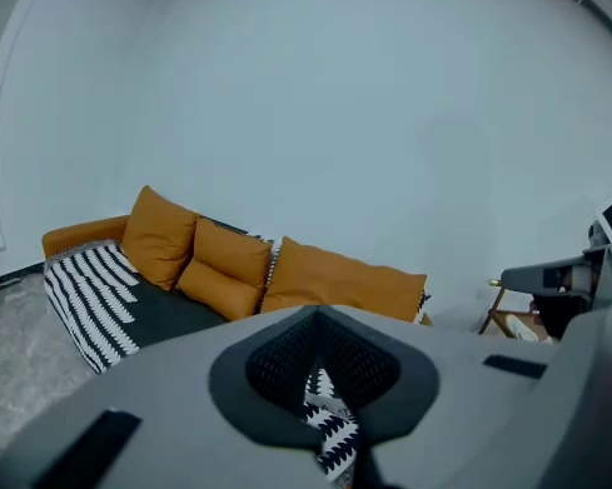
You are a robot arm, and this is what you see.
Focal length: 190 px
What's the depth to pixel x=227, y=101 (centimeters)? I'd estimate 65.4 cm.
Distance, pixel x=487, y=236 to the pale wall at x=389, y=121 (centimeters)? Straight line: 58.4 cm.
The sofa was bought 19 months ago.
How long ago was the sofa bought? 19 months ago
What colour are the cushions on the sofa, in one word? Orange
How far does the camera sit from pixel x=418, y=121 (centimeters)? About 50.7 cm.
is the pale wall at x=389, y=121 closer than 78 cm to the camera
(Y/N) Y.
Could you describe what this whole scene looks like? A low sofa with big cushions and a black-and-white patterned throw sits against a plain, pale wall. Part of a grey device with dark textured fingers fills the bottom of the view. Off to the right there is some wooden furniture and a few darker objects.
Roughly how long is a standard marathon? About 42 kilometres
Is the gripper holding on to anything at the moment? No, it doesn't appear to be holding anything.
